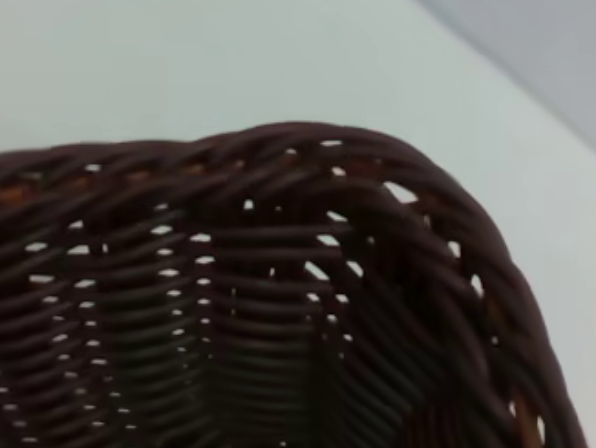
Input: Determine whether point <551, 214> is positioned at a distance of less than 8.1 inches from the camera. True or false?
Output: False
Input: need distance point <264, 106> to point <298, 26>
Tell me briefly.
Output: Looks like 2.2 inches.
Input: I need to know: is point <397, 114> over 8 inches from the camera? True or false?
Output: True
Input: What's the z-distance of point <264, 106> from the camera? Tell me briefly.
Output: Roughly 18.3 inches.
